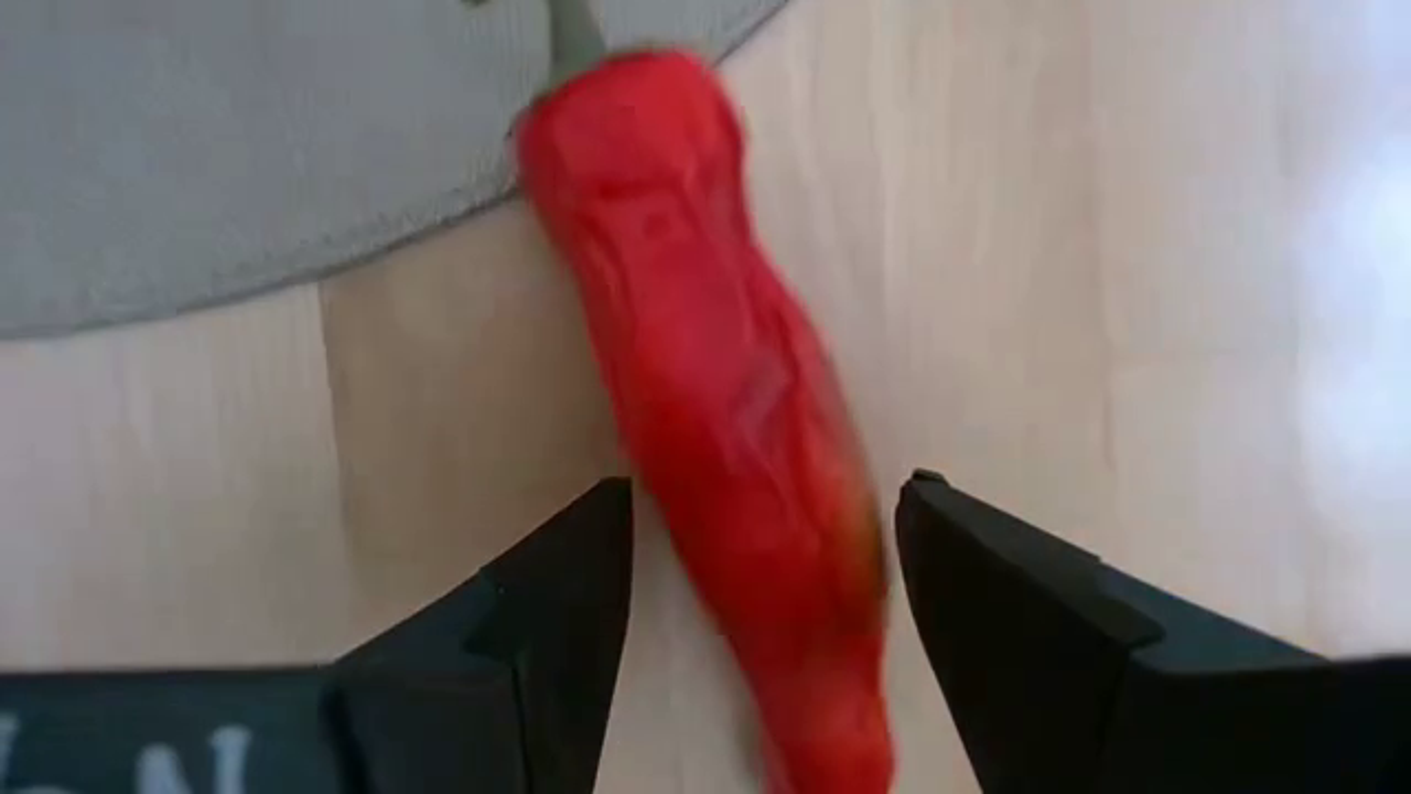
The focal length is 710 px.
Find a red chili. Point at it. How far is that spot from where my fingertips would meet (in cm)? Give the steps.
Where the fingertips would meet: at (773, 518), depth ≈ 10.9 cm
Red chili: at (717, 420), depth ≈ 9.6 cm
Ahead = object depth − fingertip depth = 9.6 − 10.9 = -1.3 cm
Right of the fingertips ≈ -0.9 cm
Down from the fingertips ≈ -1.5 cm
Total distance = √(ahead² + right² + down²) = √((-1.3)² + (-0.9)² + (-1.5)²) = 2.2 cm
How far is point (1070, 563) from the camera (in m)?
0.076
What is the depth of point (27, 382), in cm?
10.4
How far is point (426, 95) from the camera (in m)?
0.112
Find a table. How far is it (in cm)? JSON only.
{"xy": [1057, 243], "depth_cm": 14.1}
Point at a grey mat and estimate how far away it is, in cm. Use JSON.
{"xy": [241, 153], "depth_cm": 10.6}
